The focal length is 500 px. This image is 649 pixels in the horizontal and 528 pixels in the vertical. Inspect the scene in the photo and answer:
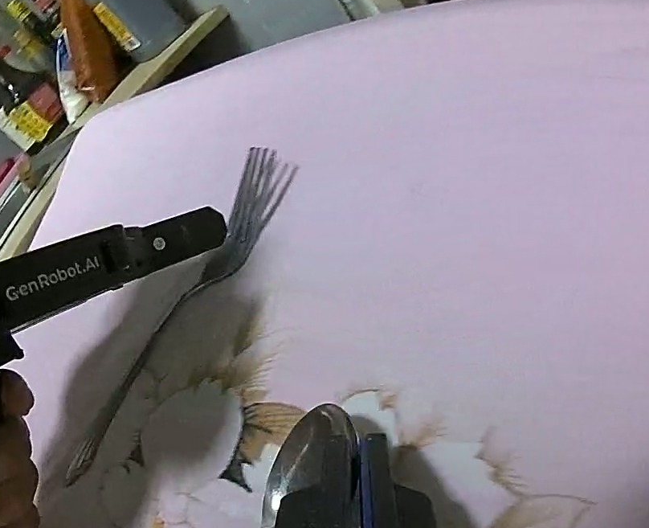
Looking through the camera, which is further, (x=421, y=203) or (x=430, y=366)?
(x=421, y=203)

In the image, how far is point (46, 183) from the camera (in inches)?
22.07

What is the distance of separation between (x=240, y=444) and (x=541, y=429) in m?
0.10

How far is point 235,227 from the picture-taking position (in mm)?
227

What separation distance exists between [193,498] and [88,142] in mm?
316

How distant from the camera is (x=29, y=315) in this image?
0.12m

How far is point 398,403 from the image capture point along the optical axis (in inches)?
5.10

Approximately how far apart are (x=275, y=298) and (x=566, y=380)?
0.365 ft

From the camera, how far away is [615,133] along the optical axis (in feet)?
0.44

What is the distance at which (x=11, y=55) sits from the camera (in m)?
0.71

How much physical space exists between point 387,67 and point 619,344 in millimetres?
165

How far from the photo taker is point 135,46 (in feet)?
2.09

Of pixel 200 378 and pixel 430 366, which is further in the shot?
pixel 200 378

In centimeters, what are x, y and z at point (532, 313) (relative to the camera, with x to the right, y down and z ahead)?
(5.5, 1.2, 12.2)

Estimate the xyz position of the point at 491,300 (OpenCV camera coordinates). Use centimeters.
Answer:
(4.6, 1.0, 13.2)

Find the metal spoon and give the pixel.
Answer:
[310,450]

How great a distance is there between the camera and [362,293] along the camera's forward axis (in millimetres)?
161

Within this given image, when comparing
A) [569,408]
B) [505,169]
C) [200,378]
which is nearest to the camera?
[569,408]
